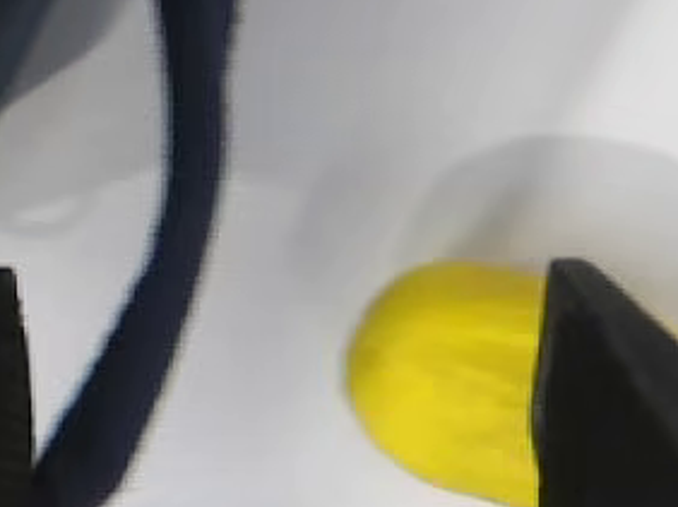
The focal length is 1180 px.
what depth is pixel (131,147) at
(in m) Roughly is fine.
about 0.31 m

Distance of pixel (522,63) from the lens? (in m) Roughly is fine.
about 0.26 m

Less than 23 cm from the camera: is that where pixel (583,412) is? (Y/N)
Y

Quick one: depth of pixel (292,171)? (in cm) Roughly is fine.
about 29 cm

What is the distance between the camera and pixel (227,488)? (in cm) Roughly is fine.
about 31 cm

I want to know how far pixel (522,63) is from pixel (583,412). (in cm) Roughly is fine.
about 17 cm

